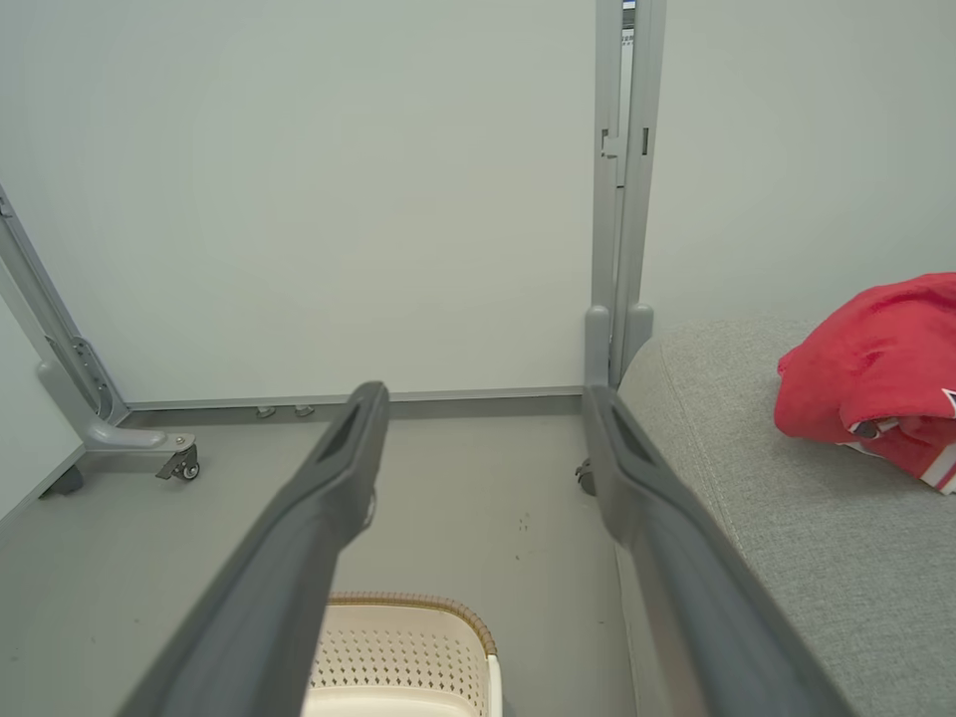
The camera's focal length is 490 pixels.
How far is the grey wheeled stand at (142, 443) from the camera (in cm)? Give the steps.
Real size ~ 28.9 cm
Edge pixels: (49, 393), (198, 474)
Size in pixels = sqrt((198 - 49)**2 + (474 - 393)**2) = 170 px
Distance = focal length * real size / size in pixels = 490 * 28.9 / 170 = 83.3 cm
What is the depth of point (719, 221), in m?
0.719
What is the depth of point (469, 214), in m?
0.749
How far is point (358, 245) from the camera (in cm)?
78.8
